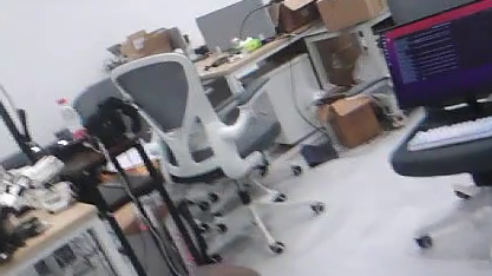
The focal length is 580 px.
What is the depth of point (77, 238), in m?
3.618
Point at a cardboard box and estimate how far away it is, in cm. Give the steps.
Location: (354, 122)
Edges: (346, 98), (361, 143)
Apparent size = √((361 - 346)² + (143 - 98)²) = 47 px
True size ≈ 28.3 cm
Distance = focal length · true size / apparent size = 580 · 28.3 / 47 = 349.2 cm
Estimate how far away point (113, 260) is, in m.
2.121
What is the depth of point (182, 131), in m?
2.618
